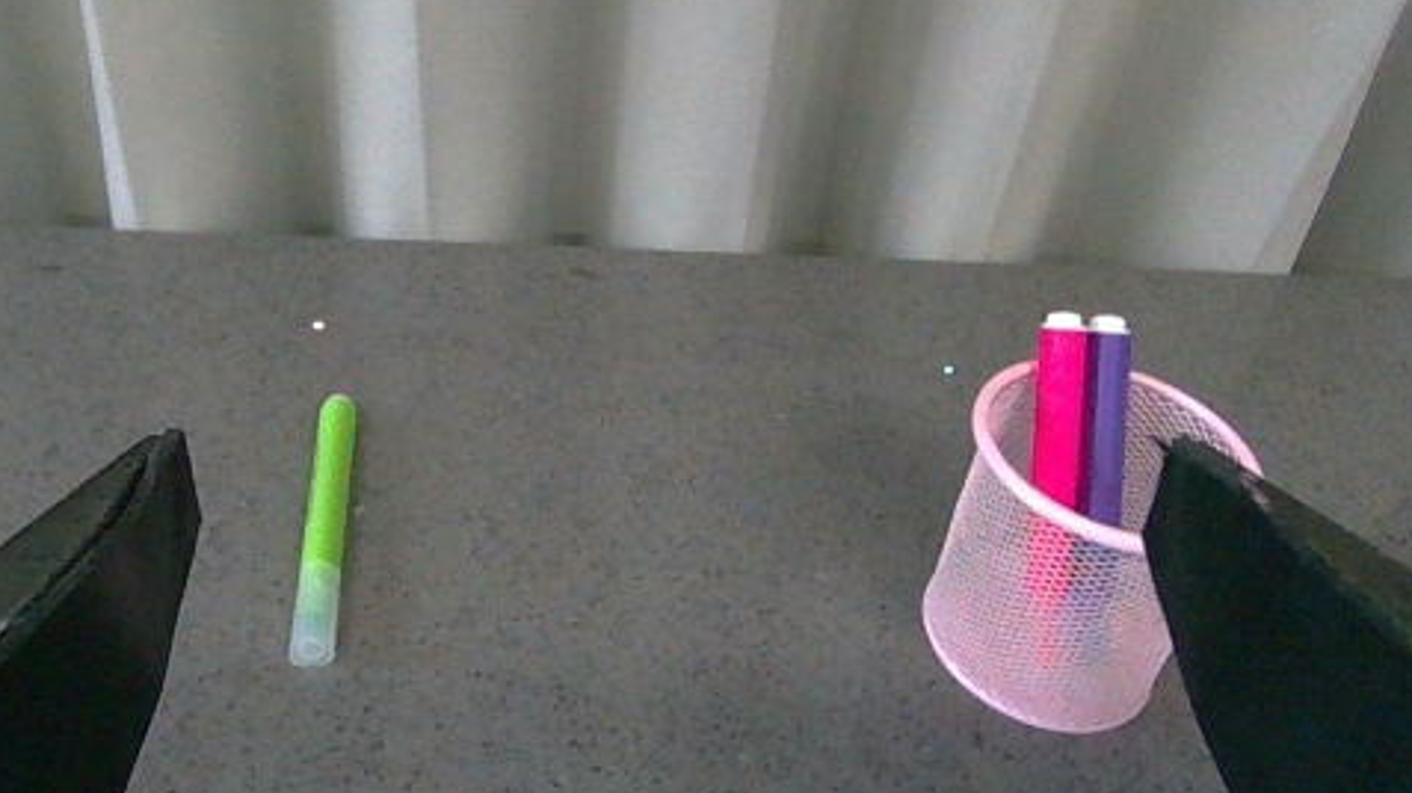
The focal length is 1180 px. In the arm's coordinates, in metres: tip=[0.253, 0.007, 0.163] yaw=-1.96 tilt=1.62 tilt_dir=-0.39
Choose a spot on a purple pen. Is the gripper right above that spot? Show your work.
Purple pen: at (1108, 338)
Going straight down, the gripper lands: below the image
Offset right in the image ≈ 0.178 m
Offset up in the image ≈ 0.246 m
Image right, in the arm's axes = (cos(yaw), sin(yaw)) = (cos(-1.96), sin(-1.96)) = (-0.379, -0.925)
Image up, in the arm's axes = (-sin(yaw), cos(yaw)) = (0.925, -0.379)
Move = offset right × image right + offset up × image up = 0.178 × (-0.379, -0.925) + 0.246 × (0.925, -0.379) = (0.160, -0.258) m
Target = tip + move = (0.253, 0.007) + (0.160, -0.258) = (0.413, -0.251) m
Distance to move = √(0.160² + (-0.258)²) = 0.304 m
Lined up (within 0.02 m)? 0.304 ≥ 0.02, so no
